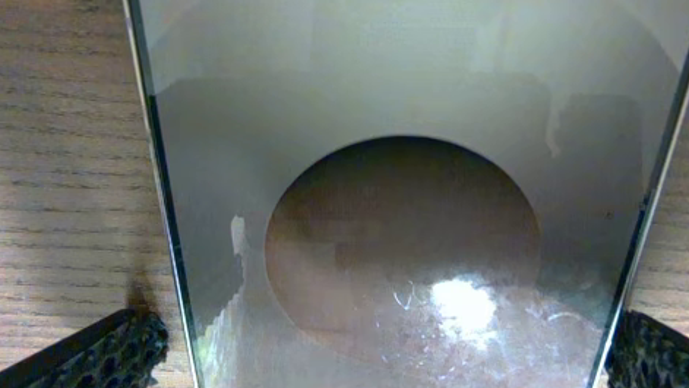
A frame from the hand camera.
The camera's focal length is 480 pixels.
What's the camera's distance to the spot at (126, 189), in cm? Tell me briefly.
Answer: The spot at (126, 189) is at a depth of 8.7 centimeters.
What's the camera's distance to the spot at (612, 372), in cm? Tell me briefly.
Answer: The spot at (612, 372) is at a depth of 9.4 centimeters.
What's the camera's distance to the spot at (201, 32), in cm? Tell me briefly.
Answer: The spot at (201, 32) is at a depth of 6.8 centimeters.
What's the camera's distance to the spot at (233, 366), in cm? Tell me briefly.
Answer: The spot at (233, 366) is at a depth of 9.7 centimeters.
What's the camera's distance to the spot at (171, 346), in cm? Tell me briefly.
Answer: The spot at (171, 346) is at a depth of 10.4 centimeters.
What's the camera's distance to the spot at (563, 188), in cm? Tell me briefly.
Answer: The spot at (563, 188) is at a depth of 7.4 centimeters.
